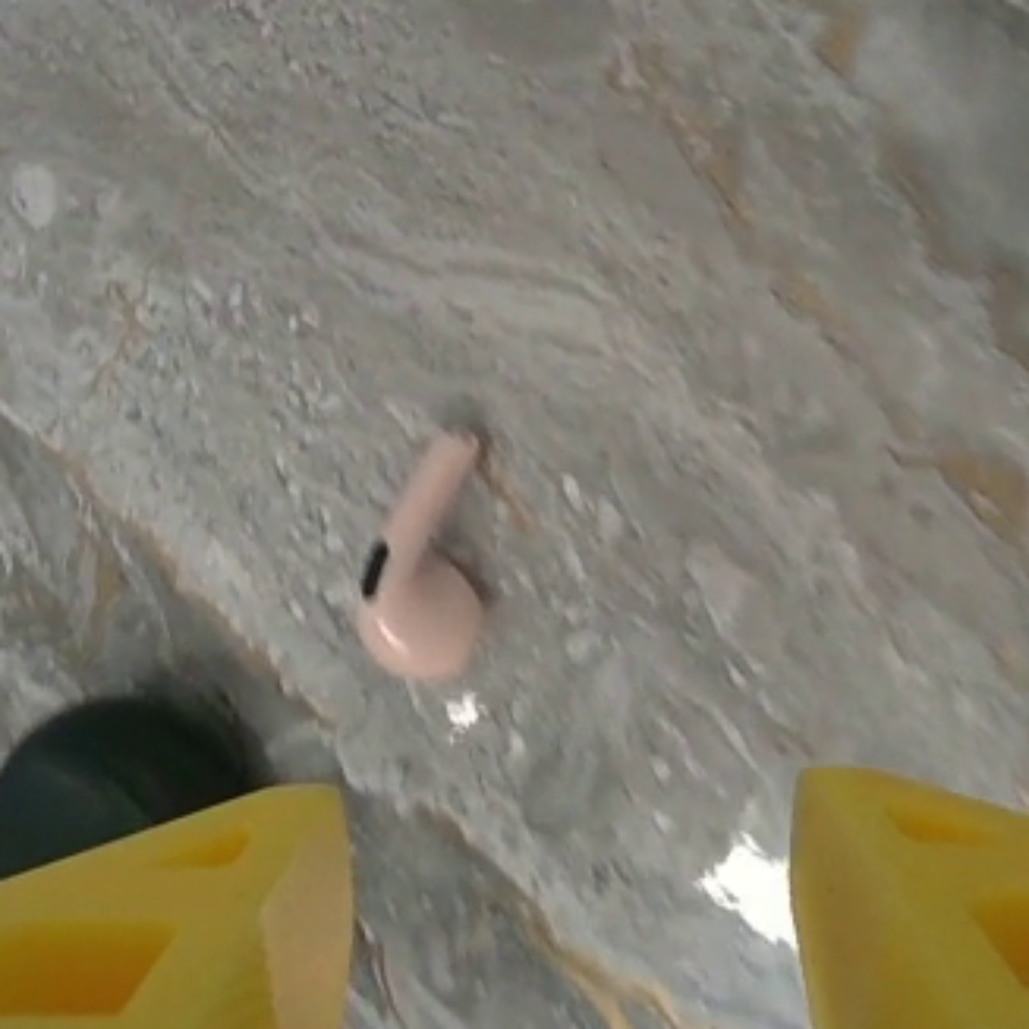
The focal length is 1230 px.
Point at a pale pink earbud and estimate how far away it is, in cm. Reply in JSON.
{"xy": [420, 608], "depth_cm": 15.7}
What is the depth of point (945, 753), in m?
0.137
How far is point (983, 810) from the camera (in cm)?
8.1
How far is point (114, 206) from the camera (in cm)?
18.9
